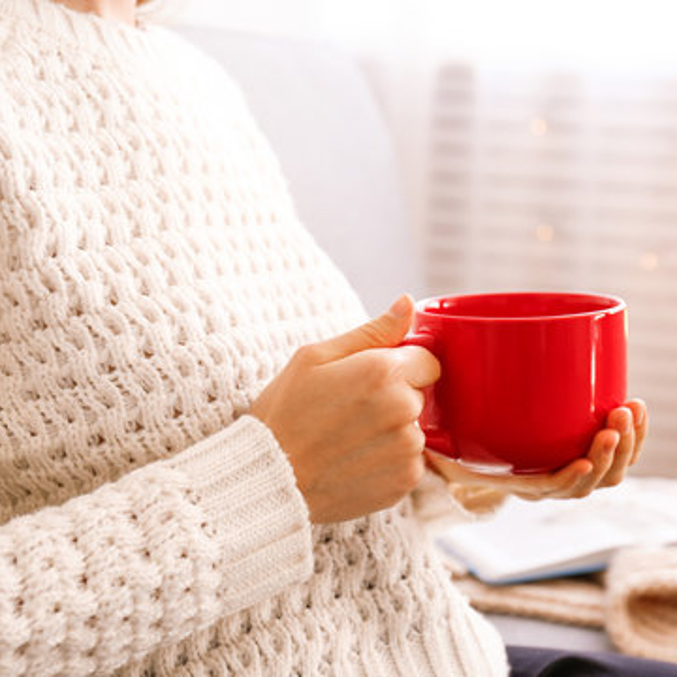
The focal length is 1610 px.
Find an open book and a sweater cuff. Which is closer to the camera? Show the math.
Open book: at (600, 531), depth: about 130.2 cm
Sweater cuff: at (251, 510), depth: about 81.7 cm
Depths: 81.7 < 130.2
Answer: sweater cuff
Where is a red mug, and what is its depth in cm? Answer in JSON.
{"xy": [521, 377], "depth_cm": 79.9}
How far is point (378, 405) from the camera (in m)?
0.80
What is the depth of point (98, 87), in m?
0.91
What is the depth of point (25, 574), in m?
0.77
